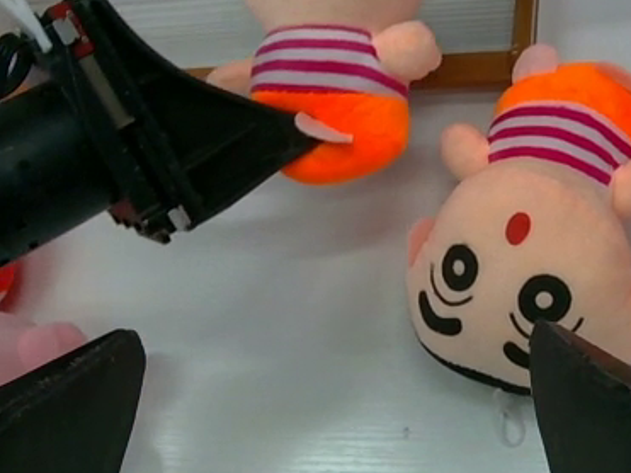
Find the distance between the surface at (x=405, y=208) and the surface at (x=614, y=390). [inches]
They're about 12.3 inches apart.
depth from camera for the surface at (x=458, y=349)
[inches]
It's roughly 11.9 inches from the lens.
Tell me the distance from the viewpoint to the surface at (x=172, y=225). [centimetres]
I'd estimate 27.8 centimetres.
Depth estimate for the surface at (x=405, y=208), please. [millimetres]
It's roughly 410 millimetres from the lens.
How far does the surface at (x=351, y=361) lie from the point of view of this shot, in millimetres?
381 millimetres from the camera.
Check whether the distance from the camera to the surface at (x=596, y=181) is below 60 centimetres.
yes
